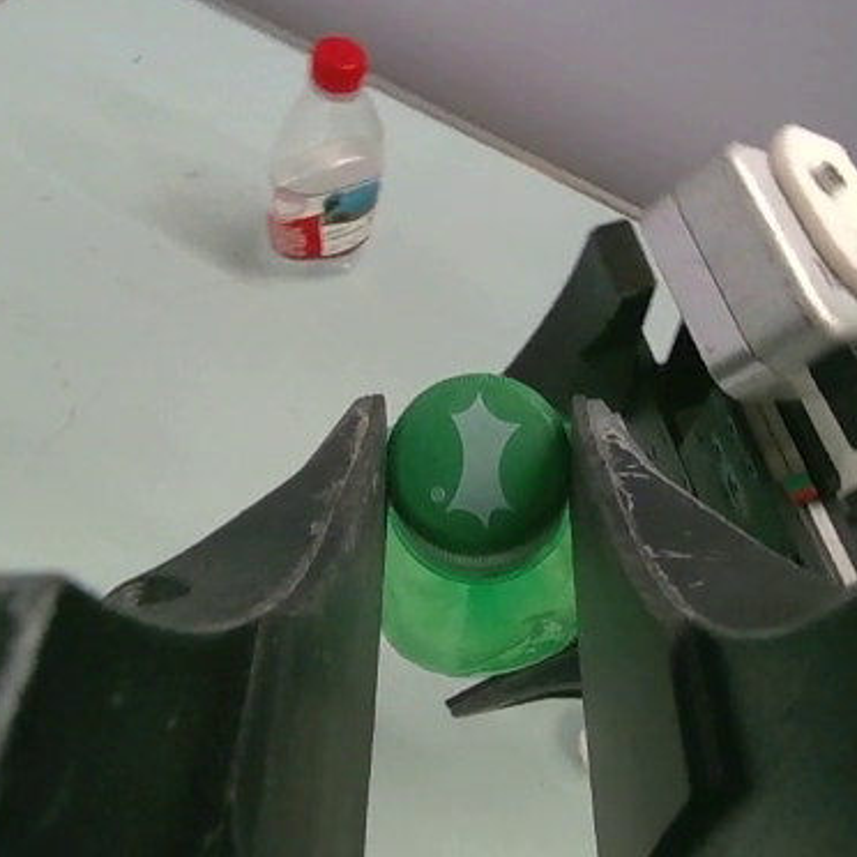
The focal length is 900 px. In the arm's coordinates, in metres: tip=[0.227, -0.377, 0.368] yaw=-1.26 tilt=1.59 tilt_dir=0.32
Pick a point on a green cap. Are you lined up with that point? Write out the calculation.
Green cap: pixel (480, 461)
Where the gripper would land if lowered straight down: (332, 840)
Gap right in the image: about -0.004 m
Gap up in the image: about -0.024 m (measured in the arm's xy plane; from this camera angle, the point appears above the landing spot)
Image right, in the arm's axes = (cos(yaw), sin(yaw)) = (cos(-1.26), sin(-1.26)) = (0.306, -0.952)
Image up, in the arm's axes = (-sin(yaw), cos(yaw)) = (0.952, 0.306)
Move = gap right * image right + gap up * image up = -0.004 * (0.306, -0.952) + (-0.024) * (0.952, 0.306) = (-0.024, -0.004) m
Goal = tip + move = (0.227, -0.377) + (-0.024, -0.004) = (0.203, -0.381) m
Length of the move = sqrt((-0.024)^2 + (-0.004)^2) = 0.024 m
Lined up (within 0.02 m)? 0.024 >= 0.02, so no
